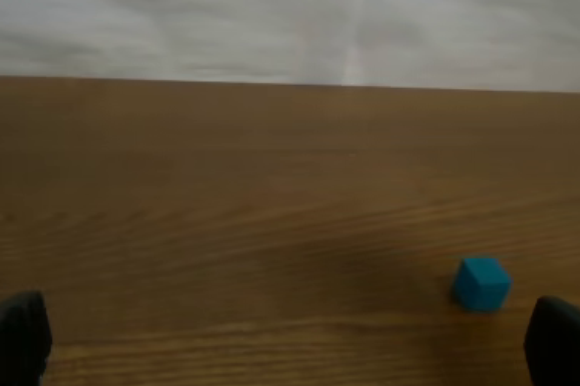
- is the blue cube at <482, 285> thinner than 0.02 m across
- Nope.
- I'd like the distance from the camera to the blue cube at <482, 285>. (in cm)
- Roughly 34 cm.
